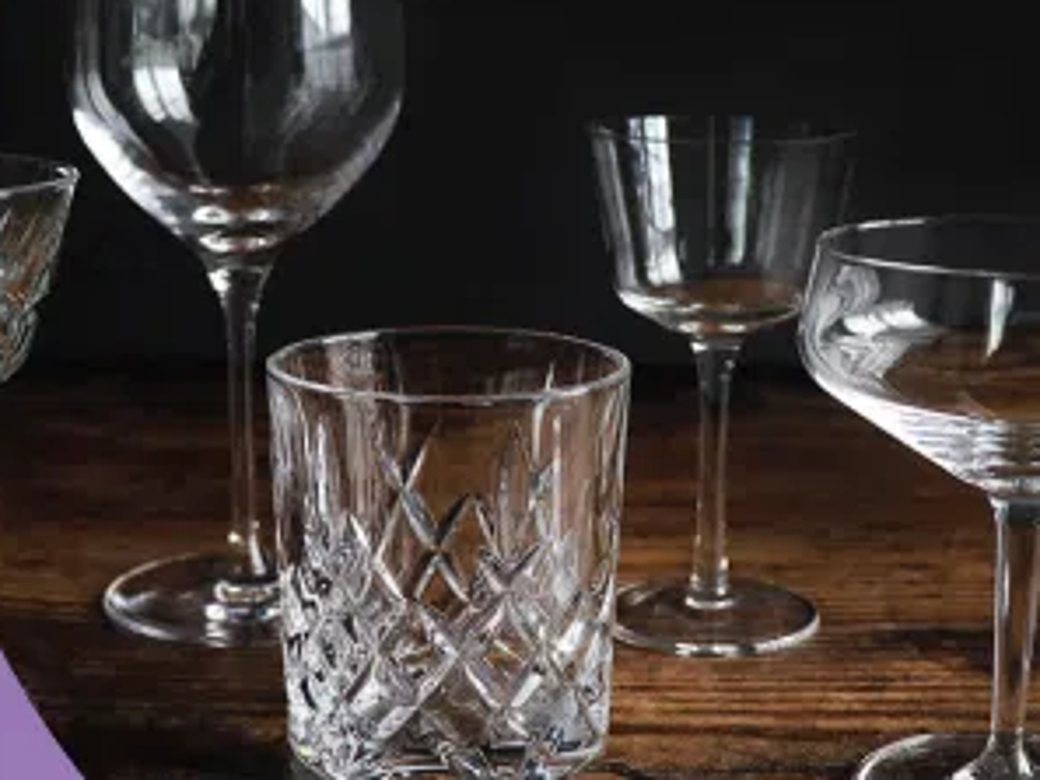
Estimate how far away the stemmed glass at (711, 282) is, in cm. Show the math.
Edge pixels: (721, 114), (721, 656)
True span ≈ 15.6 cm
Apparent span = 656 - 114 = 542 px
Focal length ≈ 3810 px
Distance from the camera = focal length · true span / apparent span = 3810 · 15.6 / 542 = 109.7 cm
